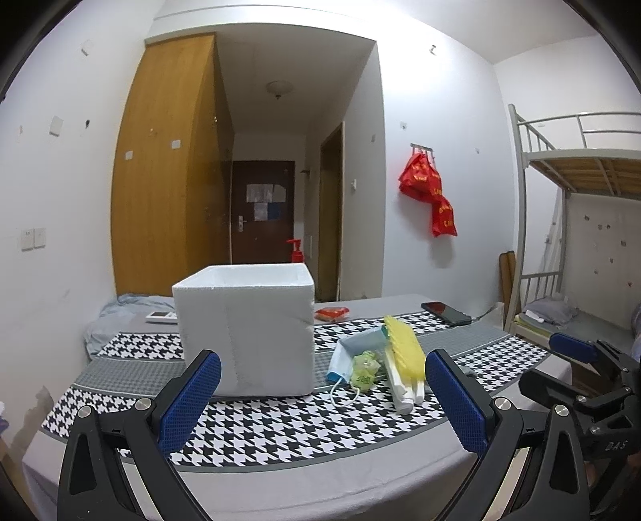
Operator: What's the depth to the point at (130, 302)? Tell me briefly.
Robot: The range from the camera to the point at (130, 302) is 1.235 meters.
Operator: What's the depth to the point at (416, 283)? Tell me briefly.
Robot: The range from the camera to the point at (416, 283) is 1.698 meters.
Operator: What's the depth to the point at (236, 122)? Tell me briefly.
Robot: The range from the camera to the point at (236, 122) is 3.002 meters.
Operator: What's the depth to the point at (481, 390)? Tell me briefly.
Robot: The range from the camera to the point at (481, 390) is 0.071 meters.
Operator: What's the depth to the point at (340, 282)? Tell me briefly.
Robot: The range from the camera to the point at (340, 282) is 2.438 meters.
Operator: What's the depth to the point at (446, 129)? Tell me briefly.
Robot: The range from the camera to the point at (446, 129) is 1.518 meters.
